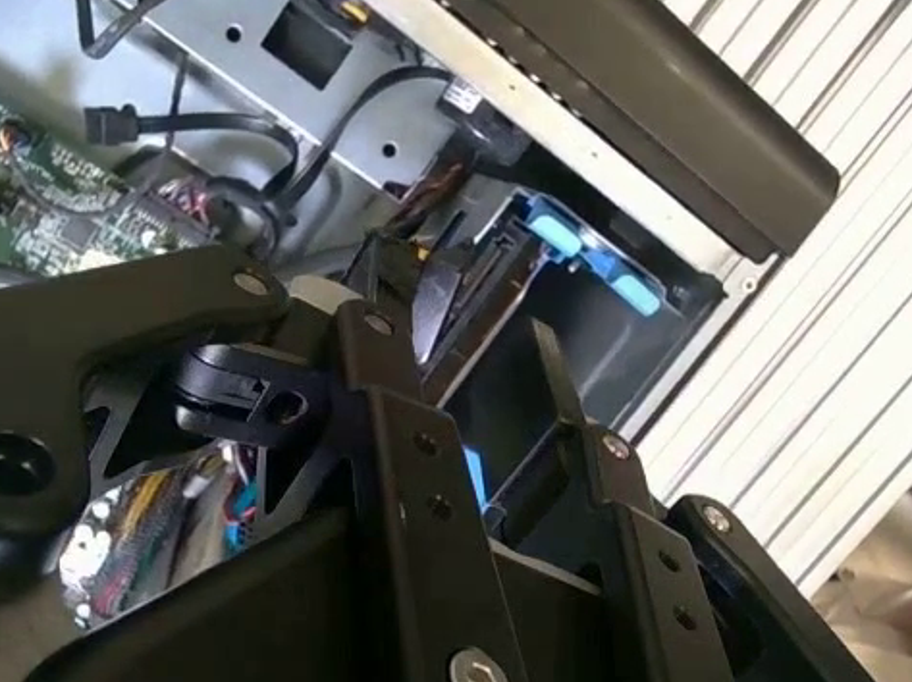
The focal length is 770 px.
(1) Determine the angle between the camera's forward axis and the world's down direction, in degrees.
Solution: about 22 degrees
